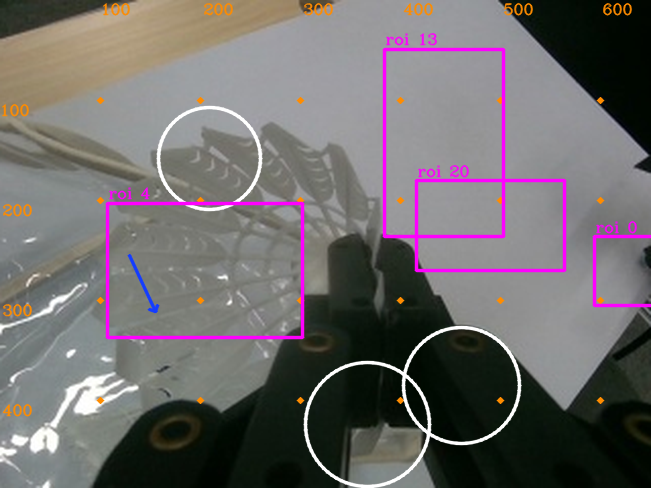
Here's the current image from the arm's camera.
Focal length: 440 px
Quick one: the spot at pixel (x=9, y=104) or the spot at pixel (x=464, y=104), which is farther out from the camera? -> The spot at pixel (x=464, y=104), it's more distant.
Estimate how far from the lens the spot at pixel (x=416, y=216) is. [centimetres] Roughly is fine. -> 45 cm, roughly.
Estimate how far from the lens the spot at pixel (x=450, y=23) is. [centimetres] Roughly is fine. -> Roughly 57 cm from the viewpoint.
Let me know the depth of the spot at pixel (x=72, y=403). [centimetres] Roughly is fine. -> Maybe 31 cm.
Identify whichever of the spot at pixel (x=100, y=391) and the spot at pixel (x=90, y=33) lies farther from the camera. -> The spot at pixel (x=90, y=33) is deeper.
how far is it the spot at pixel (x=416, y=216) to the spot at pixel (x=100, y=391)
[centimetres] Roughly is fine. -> Roughly 32 cm in a straight line.
